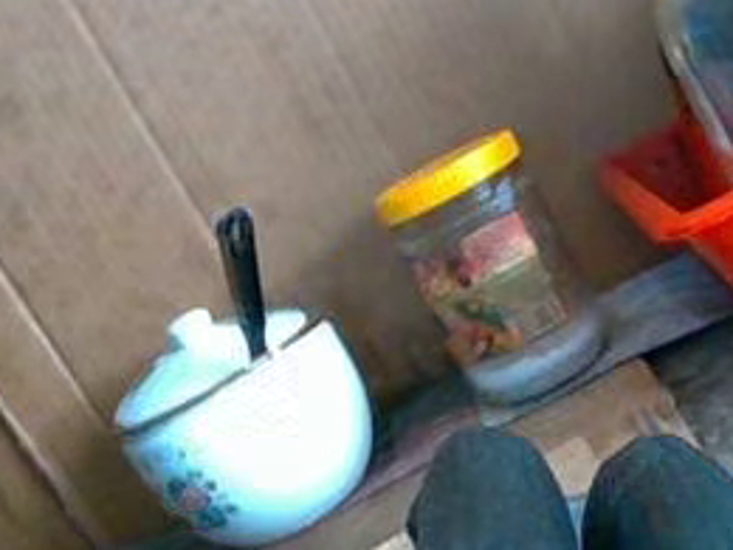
How much jaw opening does the bowl seen at (269, 449) require in cm? Approximately 10.2 cm.
I want to know how far the bowl seen at (269, 449) is from the camera. Report lengths in cm. Approximately 50.2 cm.
